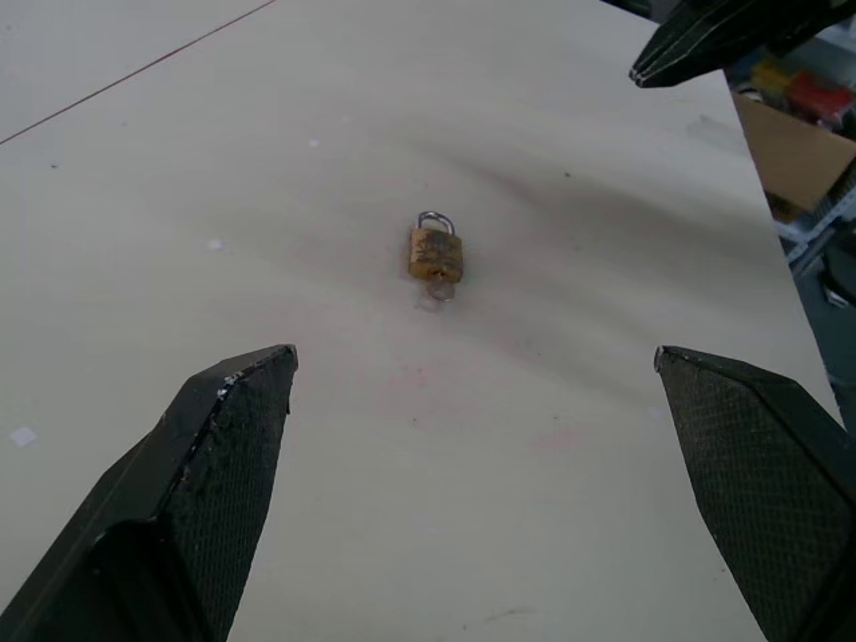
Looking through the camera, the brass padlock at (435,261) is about 0.220 m away.
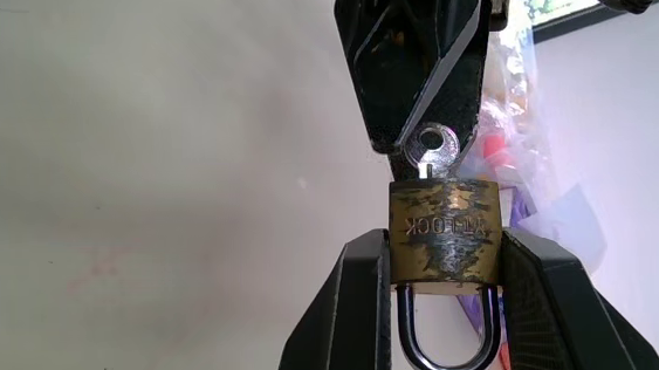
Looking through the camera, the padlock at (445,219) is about 0.096 m away.
